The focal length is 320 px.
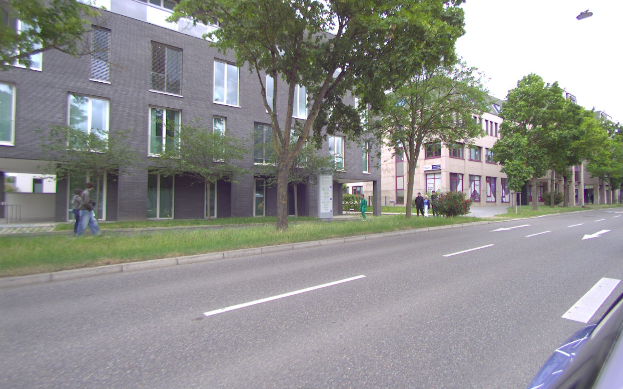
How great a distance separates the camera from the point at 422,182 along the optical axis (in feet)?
116

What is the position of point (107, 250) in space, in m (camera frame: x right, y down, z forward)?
(-4.32, 1.23, 6.96)

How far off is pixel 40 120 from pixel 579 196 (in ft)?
195

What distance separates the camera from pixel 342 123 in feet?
47.2

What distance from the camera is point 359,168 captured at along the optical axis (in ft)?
85.7

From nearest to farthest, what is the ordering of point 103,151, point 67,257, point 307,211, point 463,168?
point 67,257, point 103,151, point 307,211, point 463,168

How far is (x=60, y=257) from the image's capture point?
6.20 metres

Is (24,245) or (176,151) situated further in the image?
(176,151)

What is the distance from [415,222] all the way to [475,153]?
92.9 feet

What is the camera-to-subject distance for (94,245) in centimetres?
781

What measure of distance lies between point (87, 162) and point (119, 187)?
4034 millimetres

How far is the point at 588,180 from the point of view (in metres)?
53.0

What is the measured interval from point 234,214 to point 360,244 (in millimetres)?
12060

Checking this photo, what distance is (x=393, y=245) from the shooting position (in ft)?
30.3

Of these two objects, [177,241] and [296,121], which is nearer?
[177,241]

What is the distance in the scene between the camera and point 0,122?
14175 mm

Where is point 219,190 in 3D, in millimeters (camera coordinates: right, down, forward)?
(-5702, -28, 20937)

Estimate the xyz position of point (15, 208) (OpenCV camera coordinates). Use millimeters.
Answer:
(-19192, 1126, 21202)

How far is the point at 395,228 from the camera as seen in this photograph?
12.0 m

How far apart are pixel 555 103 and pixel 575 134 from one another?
2861mm

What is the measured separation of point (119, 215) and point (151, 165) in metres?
3.48

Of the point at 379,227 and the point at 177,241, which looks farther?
the point at 379,227

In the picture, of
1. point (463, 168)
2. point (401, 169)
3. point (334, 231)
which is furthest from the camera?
point (401, 169)
